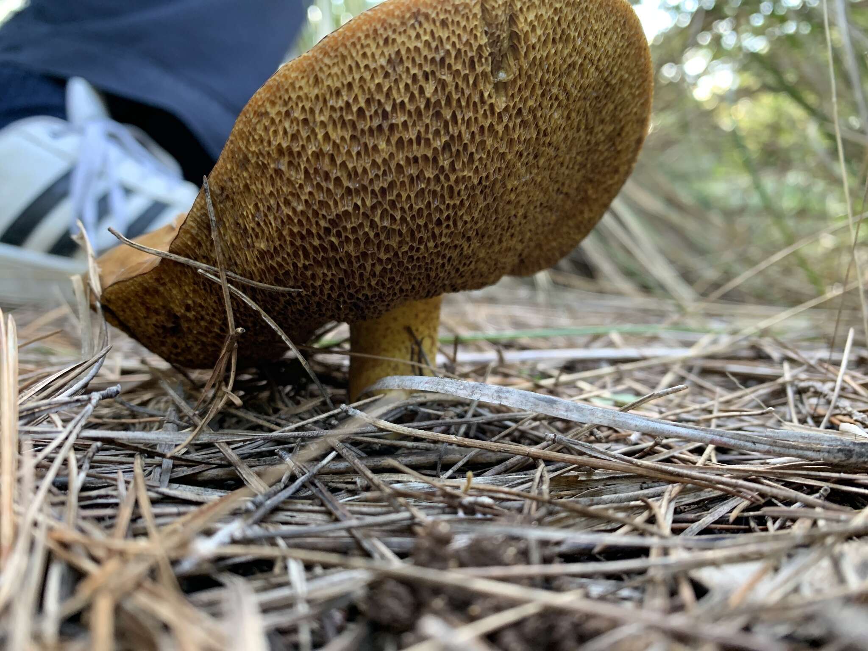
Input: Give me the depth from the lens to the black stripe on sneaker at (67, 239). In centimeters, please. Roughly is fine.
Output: roughly 38 cm
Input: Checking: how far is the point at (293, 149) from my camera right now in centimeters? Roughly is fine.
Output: roughly 19 cm
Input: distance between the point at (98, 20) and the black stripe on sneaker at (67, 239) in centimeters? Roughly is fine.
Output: roughly 15 cm
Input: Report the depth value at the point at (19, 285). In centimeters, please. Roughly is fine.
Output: roughly 40 cm
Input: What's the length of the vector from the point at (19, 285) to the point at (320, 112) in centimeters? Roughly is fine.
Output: roughly 31 cm
